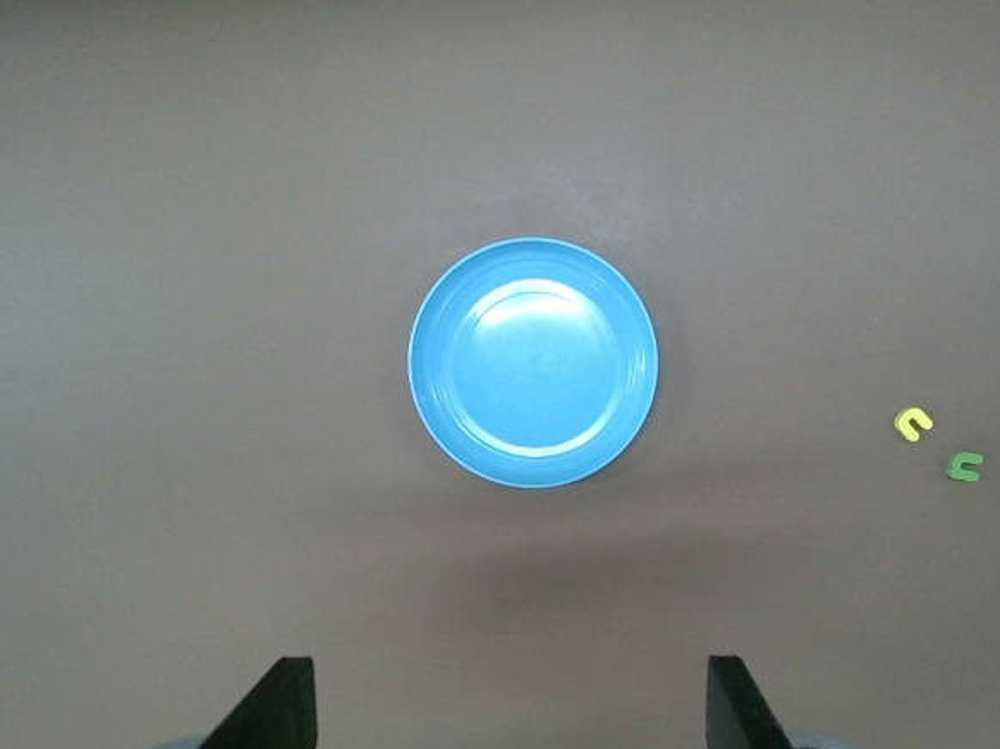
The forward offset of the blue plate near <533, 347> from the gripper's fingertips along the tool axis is 15 inches.
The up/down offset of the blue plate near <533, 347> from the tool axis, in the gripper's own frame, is 3 inches up.
